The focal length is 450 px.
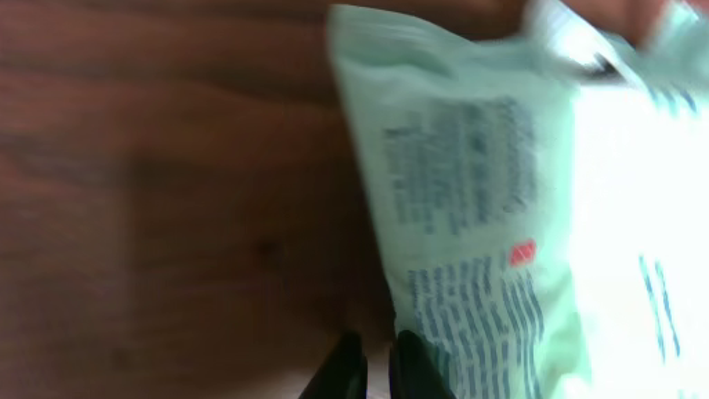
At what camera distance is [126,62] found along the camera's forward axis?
0.300 ft

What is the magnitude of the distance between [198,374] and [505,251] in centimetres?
7.0

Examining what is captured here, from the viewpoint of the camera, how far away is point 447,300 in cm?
8.8

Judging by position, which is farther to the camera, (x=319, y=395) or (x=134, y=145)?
(x=134, y=145)

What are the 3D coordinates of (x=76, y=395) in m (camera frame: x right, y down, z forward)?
(-0.058, 0.041, 0.095)

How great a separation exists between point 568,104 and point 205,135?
7.4 centimetres

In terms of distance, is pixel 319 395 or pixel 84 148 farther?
pixel 84 148

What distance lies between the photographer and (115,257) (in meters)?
0.094

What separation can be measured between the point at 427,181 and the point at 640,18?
0.073m

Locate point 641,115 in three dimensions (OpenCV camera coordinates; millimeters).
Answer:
(59, -17, 88)

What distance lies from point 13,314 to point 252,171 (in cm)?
5.5

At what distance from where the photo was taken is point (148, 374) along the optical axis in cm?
9.7

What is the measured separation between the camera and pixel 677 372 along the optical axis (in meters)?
0.106

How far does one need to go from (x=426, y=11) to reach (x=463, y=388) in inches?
3.22

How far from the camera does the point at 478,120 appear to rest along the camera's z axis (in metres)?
0.083

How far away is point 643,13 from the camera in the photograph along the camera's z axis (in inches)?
4.17

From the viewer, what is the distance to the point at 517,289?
8.8 centimetres

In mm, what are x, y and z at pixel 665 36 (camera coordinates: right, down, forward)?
(76, -40, 105)

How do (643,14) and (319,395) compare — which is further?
(643,14)

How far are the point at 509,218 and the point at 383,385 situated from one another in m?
0.050

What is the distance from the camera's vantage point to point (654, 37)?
0.106m
